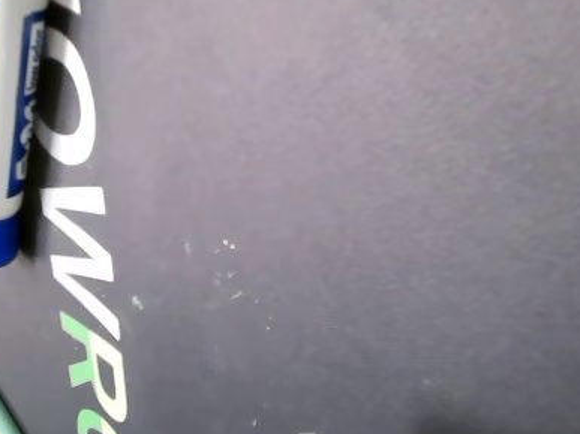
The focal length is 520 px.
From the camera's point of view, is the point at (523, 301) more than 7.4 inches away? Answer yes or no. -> No
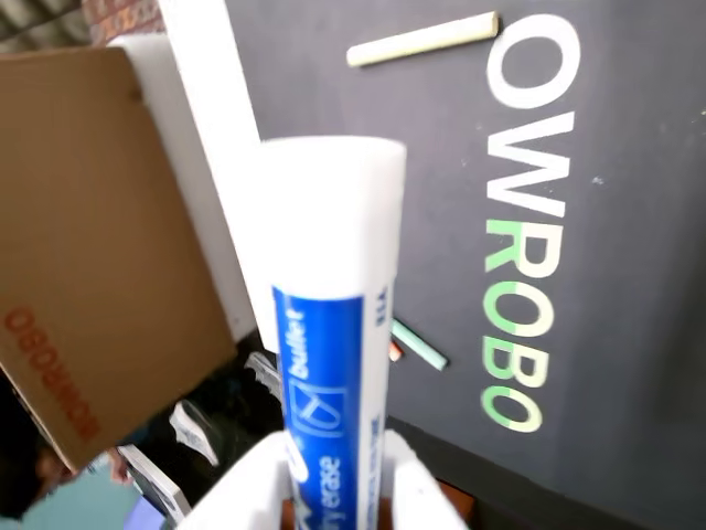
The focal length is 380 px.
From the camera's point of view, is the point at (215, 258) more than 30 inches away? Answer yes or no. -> No
